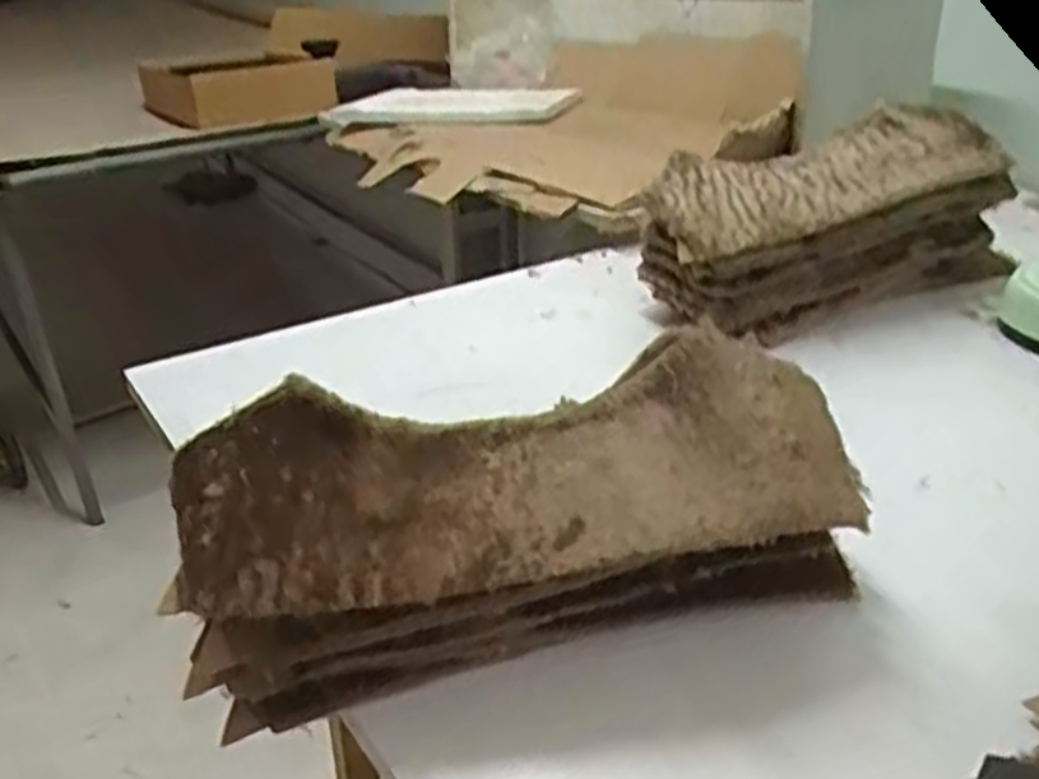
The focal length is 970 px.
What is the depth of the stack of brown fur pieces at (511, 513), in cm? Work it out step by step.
Edges: (157, 607), (843, 441)
Actual size ≈ 37.9 cm
Size in pixels = sqrt((843 - 157)^2 + (607 - 441)^2) = 706 px
Distance = focal length * actual size / size in pixels = 970 * 37.9 / 706 = 52.1 cm
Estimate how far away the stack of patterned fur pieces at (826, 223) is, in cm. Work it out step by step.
Edges: (637, 274), (1016, 188)
Actual size ≈ 36.0 cm
Size in pixels = sqrt((1016 - 637)^2 + (274 - 188)^2) = 389 px
Distance = focal length * actual size / size in pixels = 970 * 36.0 / 389 = 89.8 cm
